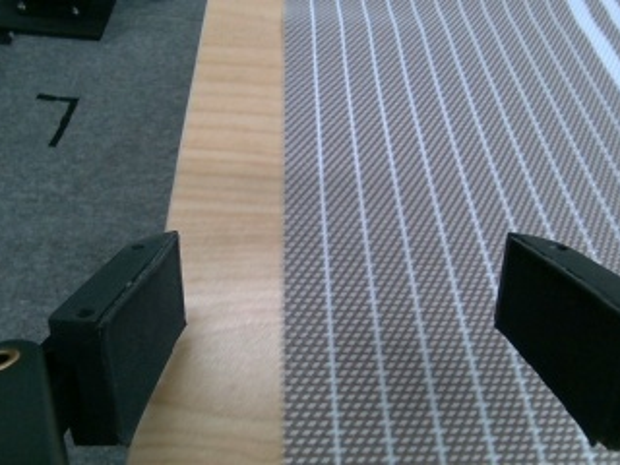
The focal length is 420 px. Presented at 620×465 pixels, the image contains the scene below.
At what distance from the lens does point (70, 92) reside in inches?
40.01

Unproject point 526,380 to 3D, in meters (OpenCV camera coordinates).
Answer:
(0.058, 0.040, 0.113)

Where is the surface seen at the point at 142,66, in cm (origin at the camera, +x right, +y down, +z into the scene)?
(-44.1, -43.6, 109.5)

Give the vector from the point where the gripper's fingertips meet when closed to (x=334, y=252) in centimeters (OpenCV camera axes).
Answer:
(-0.1, -0.1, 1.2)

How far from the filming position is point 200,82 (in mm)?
157

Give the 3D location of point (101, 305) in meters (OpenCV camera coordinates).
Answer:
(-0.033, 0.011, 0.065)

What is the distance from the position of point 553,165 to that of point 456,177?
4.1 cm

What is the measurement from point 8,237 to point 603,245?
94.2cm

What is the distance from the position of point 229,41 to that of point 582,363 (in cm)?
16.3

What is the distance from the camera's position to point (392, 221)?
13.4 centimetres

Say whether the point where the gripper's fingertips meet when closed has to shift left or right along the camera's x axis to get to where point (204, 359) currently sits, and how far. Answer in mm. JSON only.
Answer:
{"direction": "left", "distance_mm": 35}

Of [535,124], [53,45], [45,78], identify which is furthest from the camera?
[53,45]

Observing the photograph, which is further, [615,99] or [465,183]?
[615,99]

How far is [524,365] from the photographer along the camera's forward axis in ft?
0.377

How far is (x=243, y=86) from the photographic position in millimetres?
159

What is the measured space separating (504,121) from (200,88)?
11.9 cm

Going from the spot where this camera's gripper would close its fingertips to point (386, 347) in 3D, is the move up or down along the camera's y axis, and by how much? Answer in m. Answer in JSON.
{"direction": "down", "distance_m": 0.023}

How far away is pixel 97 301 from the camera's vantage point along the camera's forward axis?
0.067 metres

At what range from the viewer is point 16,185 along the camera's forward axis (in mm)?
858

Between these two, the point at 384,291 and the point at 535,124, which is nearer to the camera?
the point at 384,291

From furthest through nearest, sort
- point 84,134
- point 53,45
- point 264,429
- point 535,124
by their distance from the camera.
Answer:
point 53,45 > point 84,134 > point 535,124 > point 264,429

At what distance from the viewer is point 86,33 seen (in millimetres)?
1118

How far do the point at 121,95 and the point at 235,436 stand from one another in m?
1.105

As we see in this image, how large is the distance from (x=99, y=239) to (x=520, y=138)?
822 millimetres

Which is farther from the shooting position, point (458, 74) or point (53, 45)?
point (53, 45)

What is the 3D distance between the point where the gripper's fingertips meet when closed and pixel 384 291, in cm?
1.8

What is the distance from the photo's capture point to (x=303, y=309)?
0.379 feet
